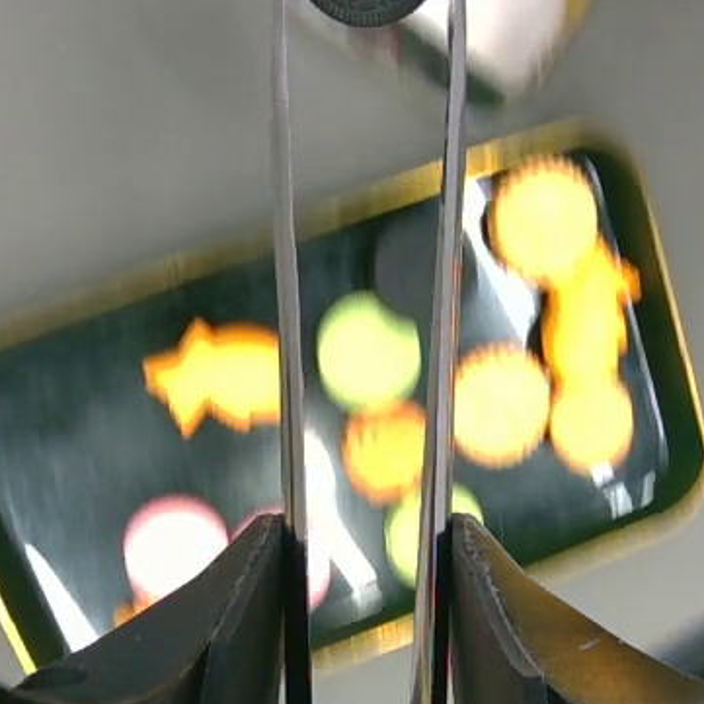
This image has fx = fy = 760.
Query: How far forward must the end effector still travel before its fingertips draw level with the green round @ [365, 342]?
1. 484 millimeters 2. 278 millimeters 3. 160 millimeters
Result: 3
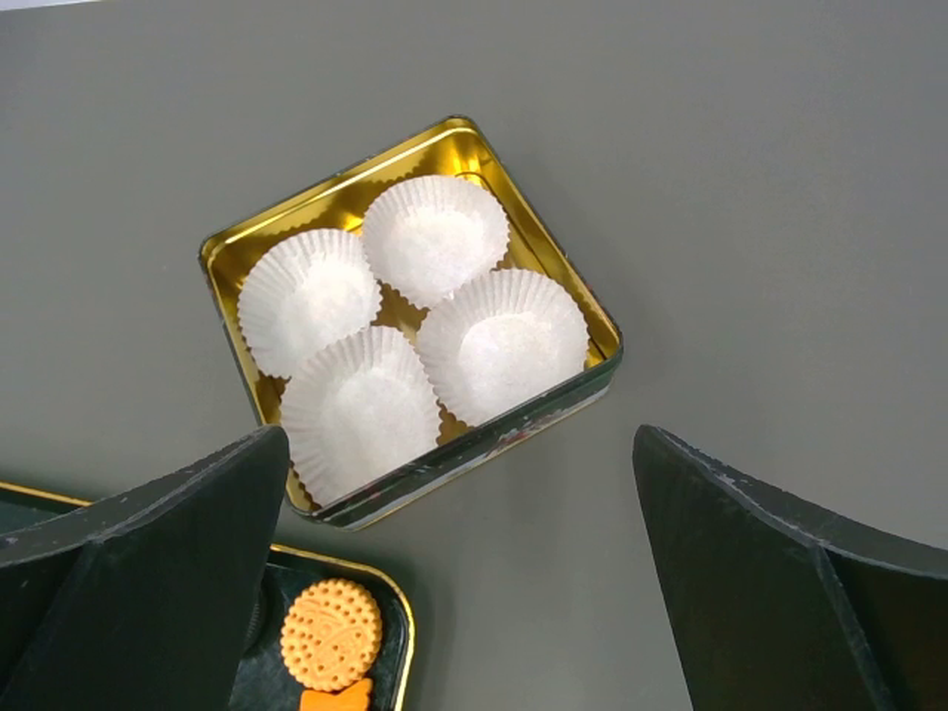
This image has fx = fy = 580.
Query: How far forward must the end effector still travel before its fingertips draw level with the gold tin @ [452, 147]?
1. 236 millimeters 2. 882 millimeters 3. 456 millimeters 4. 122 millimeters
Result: 1
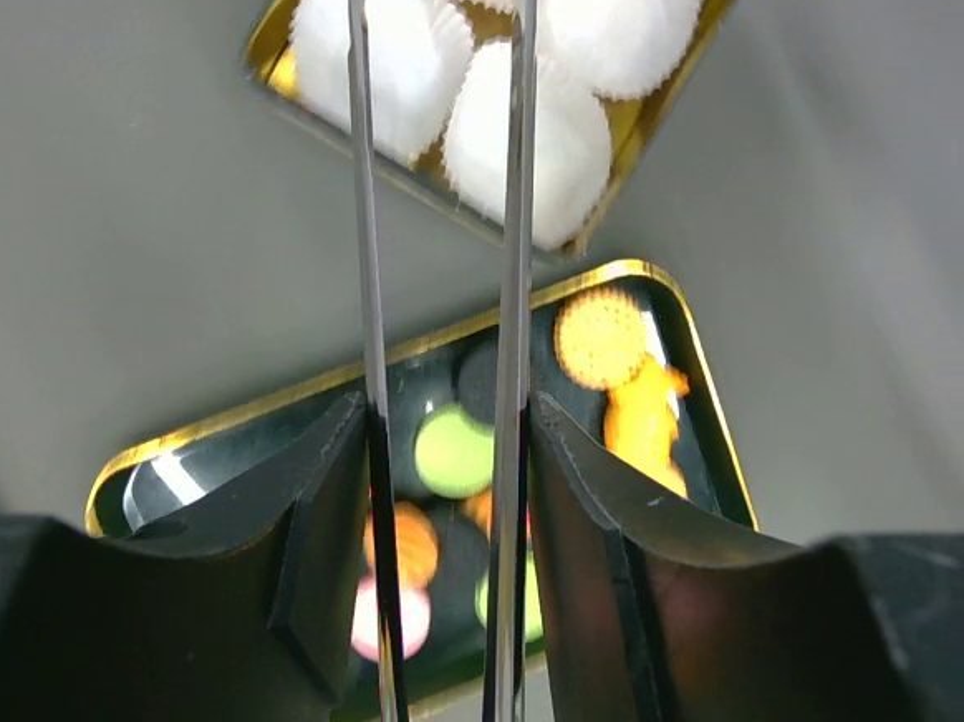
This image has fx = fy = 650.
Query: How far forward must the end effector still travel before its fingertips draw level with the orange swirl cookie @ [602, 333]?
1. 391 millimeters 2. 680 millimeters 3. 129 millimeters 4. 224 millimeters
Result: 3
